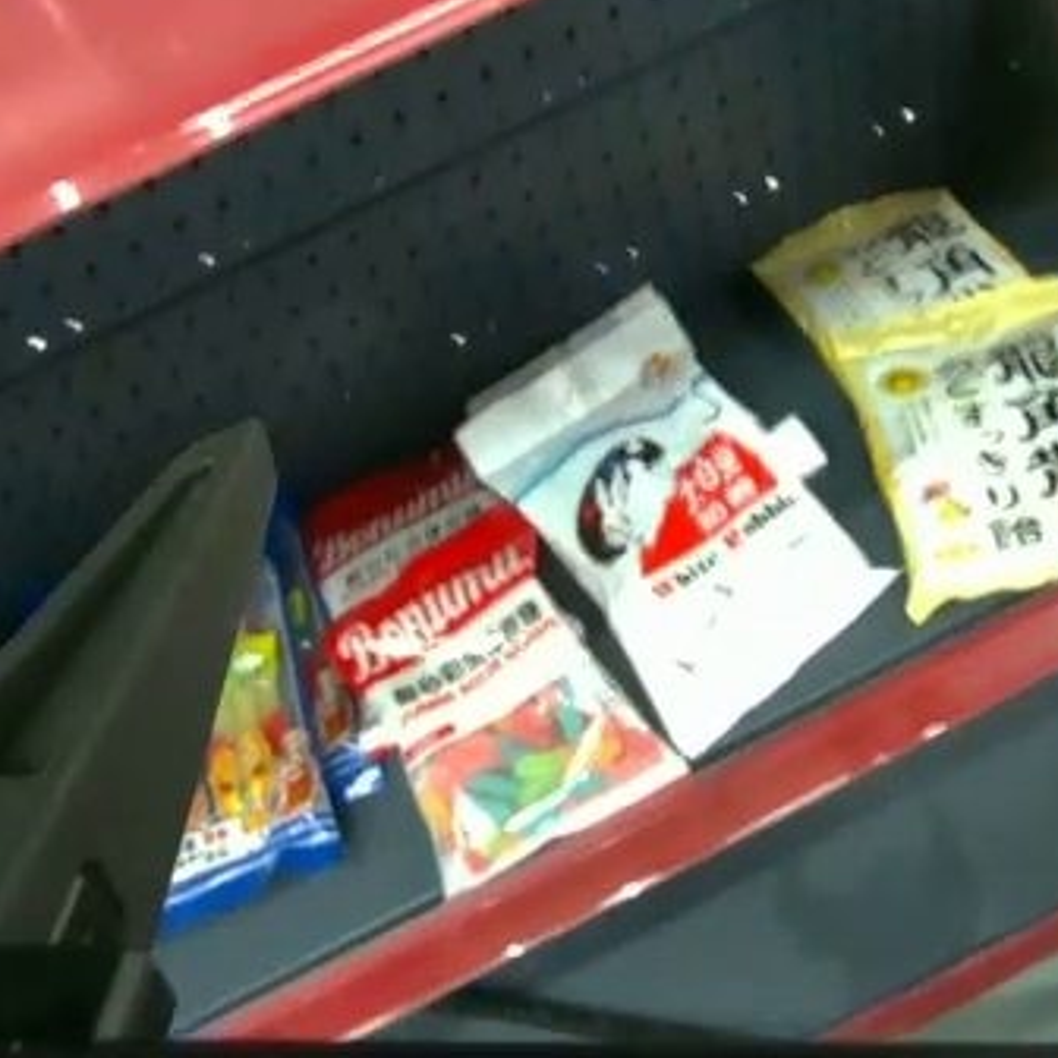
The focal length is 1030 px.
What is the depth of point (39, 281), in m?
0.51
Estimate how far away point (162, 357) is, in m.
0.56
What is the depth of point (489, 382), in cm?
65.5
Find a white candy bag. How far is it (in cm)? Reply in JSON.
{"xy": [618, 445], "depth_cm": 55.0}
